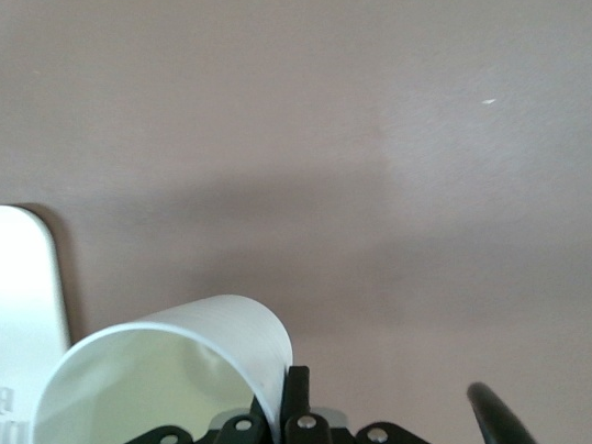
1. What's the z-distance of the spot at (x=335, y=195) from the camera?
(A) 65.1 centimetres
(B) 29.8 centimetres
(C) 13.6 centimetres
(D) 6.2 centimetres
(B)
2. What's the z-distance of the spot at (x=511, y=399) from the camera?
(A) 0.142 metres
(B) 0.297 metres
(B)
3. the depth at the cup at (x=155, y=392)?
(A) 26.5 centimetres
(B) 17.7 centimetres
(B)
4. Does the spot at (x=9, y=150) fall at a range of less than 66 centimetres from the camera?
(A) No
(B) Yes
(B)
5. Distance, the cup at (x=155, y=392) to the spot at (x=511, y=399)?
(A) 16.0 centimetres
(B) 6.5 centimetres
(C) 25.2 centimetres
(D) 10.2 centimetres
(C)
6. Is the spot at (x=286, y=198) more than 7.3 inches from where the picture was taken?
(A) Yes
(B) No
(A)
